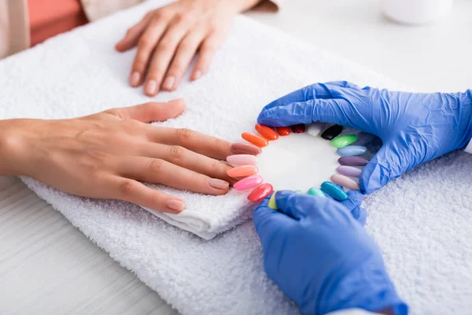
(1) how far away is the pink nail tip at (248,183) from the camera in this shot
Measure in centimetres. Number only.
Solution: 57
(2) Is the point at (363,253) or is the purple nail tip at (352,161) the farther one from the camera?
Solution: purple nail tip at (352,161)
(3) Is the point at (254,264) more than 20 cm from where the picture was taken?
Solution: Yes
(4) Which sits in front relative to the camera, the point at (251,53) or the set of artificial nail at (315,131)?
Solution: set of artificial nail at (315,131)
